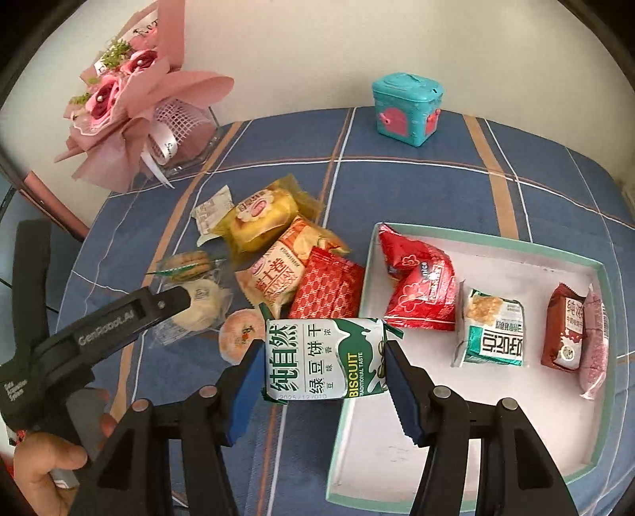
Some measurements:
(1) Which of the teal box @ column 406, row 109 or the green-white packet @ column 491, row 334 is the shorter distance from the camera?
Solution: The green-white packet
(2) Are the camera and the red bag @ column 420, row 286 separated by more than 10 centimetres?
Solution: Yep
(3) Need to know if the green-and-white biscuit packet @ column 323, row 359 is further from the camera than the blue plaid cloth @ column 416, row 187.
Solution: Nope
